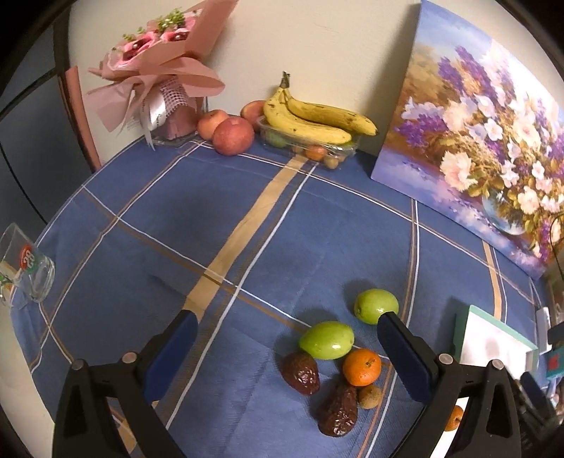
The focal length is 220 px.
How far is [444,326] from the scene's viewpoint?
21.7 centimetres

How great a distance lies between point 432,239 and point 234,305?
312 mm

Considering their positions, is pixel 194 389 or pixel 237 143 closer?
pixel 194 389

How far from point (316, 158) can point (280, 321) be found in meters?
0.288

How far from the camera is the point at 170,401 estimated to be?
5.93 inches

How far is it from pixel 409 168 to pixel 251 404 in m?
0.414

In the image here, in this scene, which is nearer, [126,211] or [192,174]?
[126,211]

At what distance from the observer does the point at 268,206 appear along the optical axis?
296 mm

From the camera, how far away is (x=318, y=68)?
312mm

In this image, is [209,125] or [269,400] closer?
[269,400]

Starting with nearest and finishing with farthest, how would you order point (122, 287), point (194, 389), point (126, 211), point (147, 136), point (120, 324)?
point (194, 389), point (120, 324), point (122, 287), point (126, 211), point (147, 136)

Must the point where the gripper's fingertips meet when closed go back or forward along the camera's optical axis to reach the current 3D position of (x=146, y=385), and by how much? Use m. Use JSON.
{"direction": "back", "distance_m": 0.079}

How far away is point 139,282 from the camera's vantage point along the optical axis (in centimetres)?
21.6

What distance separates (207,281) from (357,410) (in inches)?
8.13

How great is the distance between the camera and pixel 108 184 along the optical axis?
1.002 feet

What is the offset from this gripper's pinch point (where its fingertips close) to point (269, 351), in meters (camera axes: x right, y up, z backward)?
(-0.015, -0.067, -0.064)

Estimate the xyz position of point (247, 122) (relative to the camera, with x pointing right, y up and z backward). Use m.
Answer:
(-0.069, 0.229, -0.343)

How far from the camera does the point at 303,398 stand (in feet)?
0.560

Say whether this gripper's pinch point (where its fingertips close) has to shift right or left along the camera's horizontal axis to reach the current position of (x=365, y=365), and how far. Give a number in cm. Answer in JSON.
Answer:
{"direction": "right", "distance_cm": 7.4}

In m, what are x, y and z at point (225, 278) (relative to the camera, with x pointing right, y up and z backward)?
(-0.066, -0.034, -0.232)

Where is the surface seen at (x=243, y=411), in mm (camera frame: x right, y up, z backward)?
(-39, -154, -158)

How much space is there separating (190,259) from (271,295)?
0.106m

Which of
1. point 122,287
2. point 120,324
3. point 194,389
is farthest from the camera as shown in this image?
point 122,287

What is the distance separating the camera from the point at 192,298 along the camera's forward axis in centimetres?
21.5

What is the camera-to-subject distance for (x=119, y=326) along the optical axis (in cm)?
18.2

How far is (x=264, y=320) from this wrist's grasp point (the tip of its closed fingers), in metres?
0.092

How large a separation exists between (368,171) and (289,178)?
0.165m
